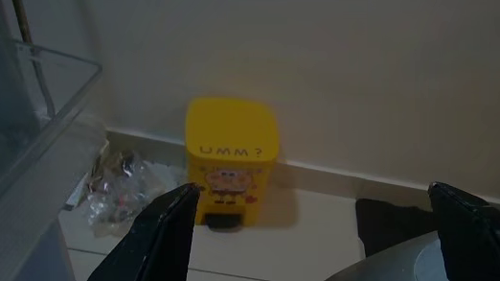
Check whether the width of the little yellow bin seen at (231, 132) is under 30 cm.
Yes
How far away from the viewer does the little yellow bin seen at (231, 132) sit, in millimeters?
932 mm
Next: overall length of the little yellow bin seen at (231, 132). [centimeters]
34.0 cm
